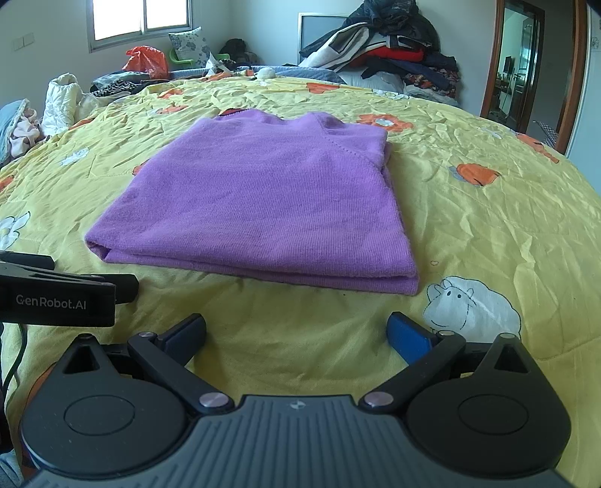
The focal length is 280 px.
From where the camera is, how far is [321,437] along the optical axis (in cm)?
4.6

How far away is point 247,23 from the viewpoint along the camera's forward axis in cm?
224.4

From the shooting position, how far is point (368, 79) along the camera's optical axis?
1677 millimetres

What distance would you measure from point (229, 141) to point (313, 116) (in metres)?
0.12

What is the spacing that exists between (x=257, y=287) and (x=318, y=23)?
9.110 feet

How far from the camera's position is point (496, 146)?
0.39 meters

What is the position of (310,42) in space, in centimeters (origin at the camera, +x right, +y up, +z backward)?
(11.3, 195.7, -210.2)

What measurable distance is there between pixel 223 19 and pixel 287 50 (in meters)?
0.86

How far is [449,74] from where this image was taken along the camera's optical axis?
1.56m

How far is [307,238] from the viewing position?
171 mm

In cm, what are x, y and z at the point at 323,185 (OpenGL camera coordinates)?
(2.0, 5.1, -21.3)

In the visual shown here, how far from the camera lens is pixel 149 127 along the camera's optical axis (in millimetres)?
431

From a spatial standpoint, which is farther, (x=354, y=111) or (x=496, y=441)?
(x=354, y=111)

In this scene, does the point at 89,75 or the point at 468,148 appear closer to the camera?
the point at 468,148

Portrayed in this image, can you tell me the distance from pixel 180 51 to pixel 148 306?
2.67 meters

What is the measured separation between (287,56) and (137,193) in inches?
112.93

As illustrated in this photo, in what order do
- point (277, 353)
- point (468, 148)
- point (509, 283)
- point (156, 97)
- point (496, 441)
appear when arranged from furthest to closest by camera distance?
point (156, 97) > point (468, 148) > point (509, 283) > point (277, 353) > point (496, 441)

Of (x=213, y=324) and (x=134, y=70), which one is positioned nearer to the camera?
(x=213, y=324)

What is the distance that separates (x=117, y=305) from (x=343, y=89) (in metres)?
0.74

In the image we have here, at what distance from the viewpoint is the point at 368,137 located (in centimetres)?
28.0

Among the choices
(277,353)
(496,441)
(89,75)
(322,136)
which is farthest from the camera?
(89,75)

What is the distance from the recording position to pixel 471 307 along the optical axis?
15.0 cm

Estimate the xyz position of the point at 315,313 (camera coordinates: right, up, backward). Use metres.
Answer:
(0.010, -0.034, -0.152)
